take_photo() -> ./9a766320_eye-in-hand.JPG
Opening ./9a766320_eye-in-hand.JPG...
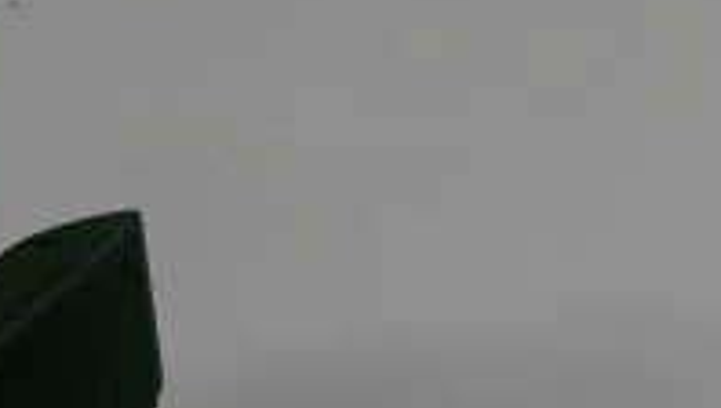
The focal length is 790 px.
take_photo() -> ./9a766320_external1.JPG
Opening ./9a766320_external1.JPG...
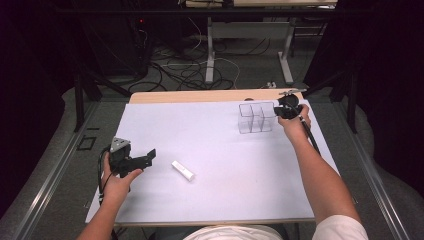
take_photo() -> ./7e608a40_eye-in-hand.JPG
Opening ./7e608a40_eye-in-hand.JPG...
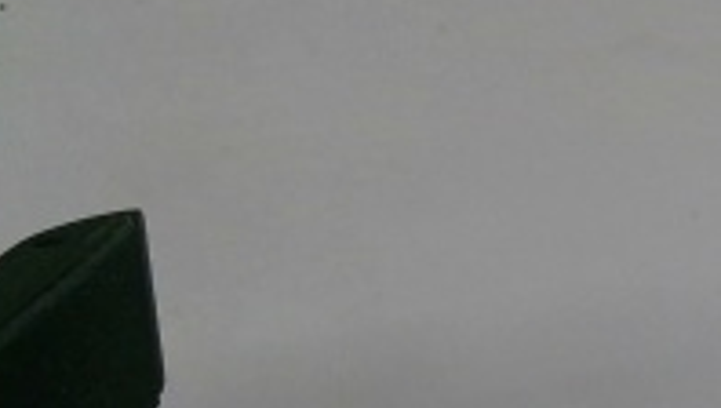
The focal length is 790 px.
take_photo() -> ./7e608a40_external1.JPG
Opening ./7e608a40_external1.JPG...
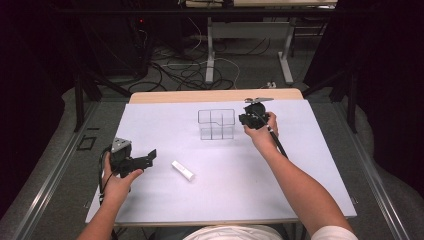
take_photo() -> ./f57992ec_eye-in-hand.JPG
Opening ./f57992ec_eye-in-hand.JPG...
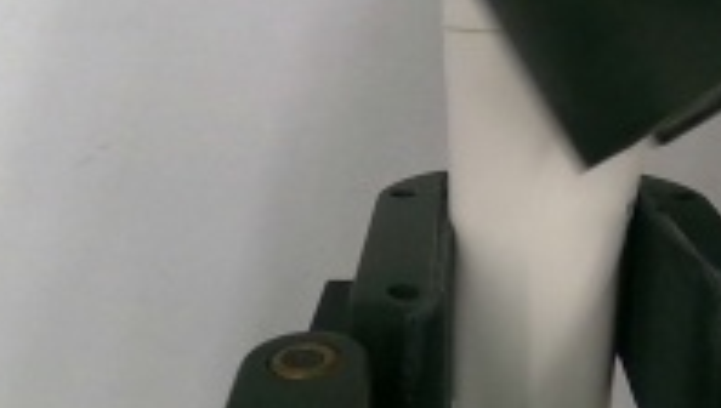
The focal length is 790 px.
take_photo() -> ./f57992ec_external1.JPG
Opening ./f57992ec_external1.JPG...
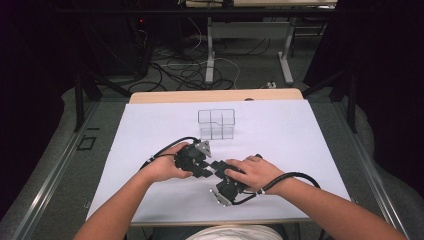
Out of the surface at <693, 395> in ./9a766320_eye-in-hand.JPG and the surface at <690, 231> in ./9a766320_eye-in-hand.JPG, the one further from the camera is the surface at <690, 231> in ./9a766320_eye-in-hand.JPG.
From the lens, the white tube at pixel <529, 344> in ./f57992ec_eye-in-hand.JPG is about 9.1 centimetres away.
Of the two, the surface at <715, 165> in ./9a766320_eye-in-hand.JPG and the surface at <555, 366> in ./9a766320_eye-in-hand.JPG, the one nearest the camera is the surface at <555, 366> in ./9a766320_eye-in-hand.JPG.
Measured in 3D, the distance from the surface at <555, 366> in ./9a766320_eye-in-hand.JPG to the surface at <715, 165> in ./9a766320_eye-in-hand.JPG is 9.4 centimetres.
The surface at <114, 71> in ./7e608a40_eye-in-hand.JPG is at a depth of 25.9 centimetres.
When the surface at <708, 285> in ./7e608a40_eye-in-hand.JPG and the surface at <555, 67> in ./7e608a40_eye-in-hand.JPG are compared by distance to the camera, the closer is the surface at <708, 285> in ./7e608a40_eye-in-hand.JPG.
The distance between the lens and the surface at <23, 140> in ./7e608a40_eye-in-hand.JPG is 23.9 centimetres.
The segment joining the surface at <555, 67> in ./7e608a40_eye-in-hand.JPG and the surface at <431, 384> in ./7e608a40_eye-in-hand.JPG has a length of 12.7 centimetres.
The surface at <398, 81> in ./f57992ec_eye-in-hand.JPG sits 17.3 centimetres from the camera.
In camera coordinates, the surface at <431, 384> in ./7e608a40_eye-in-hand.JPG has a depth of 18.5 centimetres.
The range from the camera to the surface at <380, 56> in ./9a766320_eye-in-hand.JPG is 26.7 centimetres.
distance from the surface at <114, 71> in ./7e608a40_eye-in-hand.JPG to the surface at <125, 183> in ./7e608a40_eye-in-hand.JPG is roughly 4.8 centimetres
